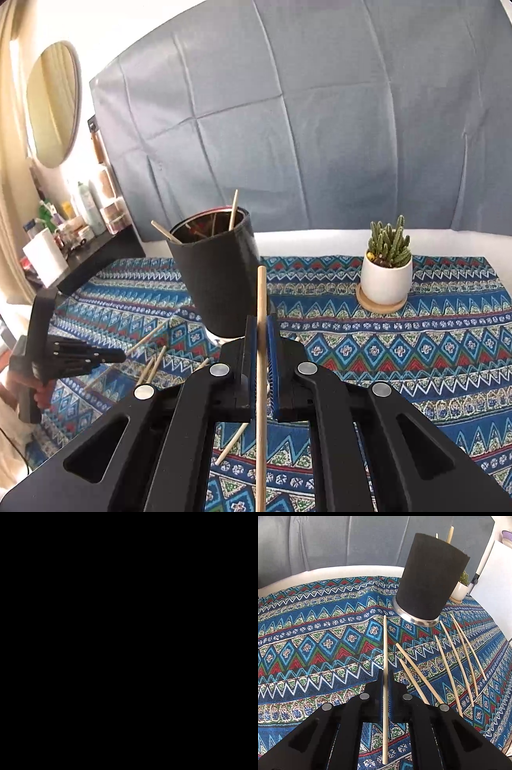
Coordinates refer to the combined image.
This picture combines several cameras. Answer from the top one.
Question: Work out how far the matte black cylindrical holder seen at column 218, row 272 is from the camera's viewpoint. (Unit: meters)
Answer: The depth is 0.267 meters.

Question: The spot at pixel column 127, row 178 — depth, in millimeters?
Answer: 656 millimeters from the camera.

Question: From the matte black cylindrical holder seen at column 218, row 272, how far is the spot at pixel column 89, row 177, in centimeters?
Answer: Roughly 79.5 centimeters in a straight line.

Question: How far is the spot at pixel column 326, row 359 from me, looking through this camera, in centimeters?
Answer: 26.9 centimeters, roughly.

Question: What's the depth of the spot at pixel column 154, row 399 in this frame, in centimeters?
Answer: Approximately 6.2 centimeters.

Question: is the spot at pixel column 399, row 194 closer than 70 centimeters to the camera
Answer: yes

